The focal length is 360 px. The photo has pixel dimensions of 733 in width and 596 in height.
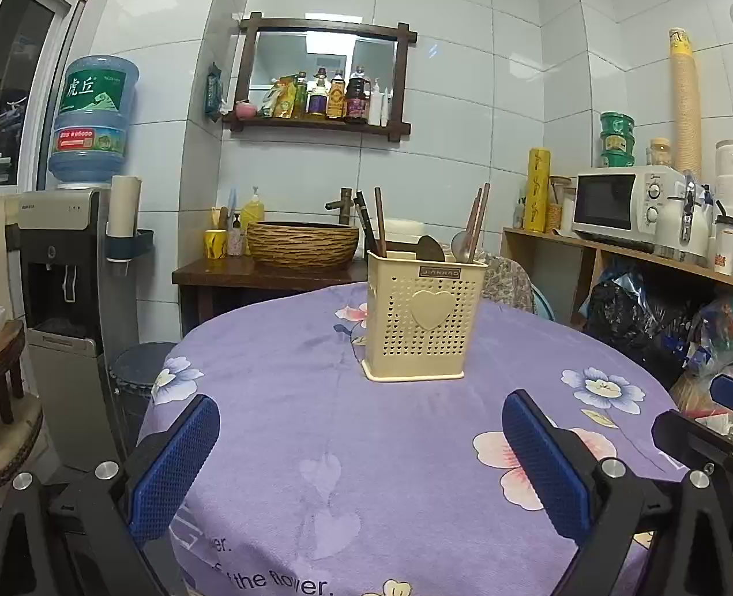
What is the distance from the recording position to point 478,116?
140.1cm

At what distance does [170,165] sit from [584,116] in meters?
1.582

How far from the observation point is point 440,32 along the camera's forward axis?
1.274 meters

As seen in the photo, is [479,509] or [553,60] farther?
[553,60]

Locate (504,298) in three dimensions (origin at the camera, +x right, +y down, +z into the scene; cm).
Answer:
(45.2, 0.1, 110.1)

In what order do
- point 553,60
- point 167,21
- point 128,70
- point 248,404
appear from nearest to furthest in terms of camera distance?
1. point 248,404
2. point 128,70
3. point 167,21
4. point 553,60

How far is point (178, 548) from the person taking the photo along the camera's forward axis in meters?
0.192

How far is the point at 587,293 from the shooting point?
1.192 m

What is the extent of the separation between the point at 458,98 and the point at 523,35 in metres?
0.594

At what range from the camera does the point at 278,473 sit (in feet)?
0.834

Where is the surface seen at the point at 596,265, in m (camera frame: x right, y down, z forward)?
(0.722, -0.101, 0.943)

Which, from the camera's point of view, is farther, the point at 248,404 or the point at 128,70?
the point at 128,70

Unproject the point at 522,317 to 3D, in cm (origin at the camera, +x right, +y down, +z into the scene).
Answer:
(34.8, 4.3, 73.8)

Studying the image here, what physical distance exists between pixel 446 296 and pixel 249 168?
3.971ft

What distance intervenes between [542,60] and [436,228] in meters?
1.102

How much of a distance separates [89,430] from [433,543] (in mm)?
1113

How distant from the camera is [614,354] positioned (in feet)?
1.793

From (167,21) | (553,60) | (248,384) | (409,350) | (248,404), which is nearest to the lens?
(248,404)

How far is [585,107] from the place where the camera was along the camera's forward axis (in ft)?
3.677

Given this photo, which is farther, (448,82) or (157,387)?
(448,82)

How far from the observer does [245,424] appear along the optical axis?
0.311 meters

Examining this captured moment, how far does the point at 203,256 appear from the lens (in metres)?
1.245

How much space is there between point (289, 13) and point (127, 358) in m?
1.527
